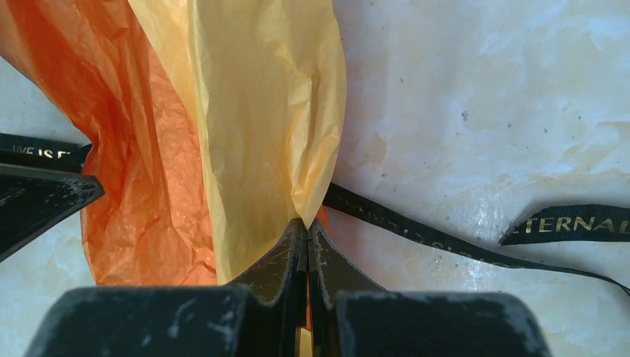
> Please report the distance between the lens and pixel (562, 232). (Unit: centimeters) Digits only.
18.2
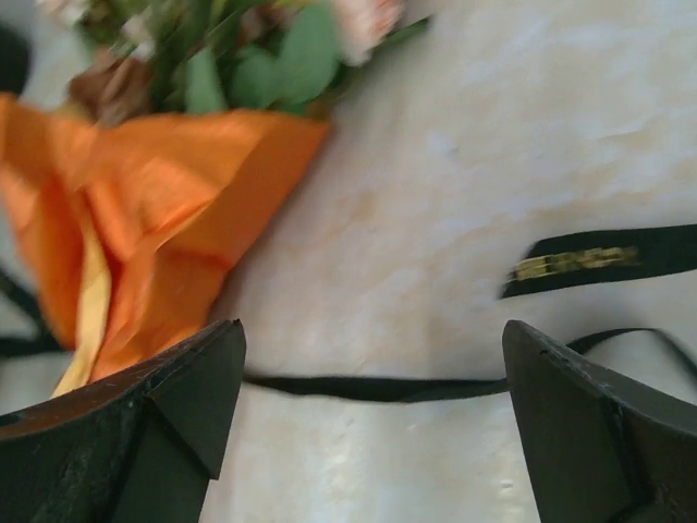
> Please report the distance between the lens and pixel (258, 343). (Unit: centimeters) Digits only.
29.3
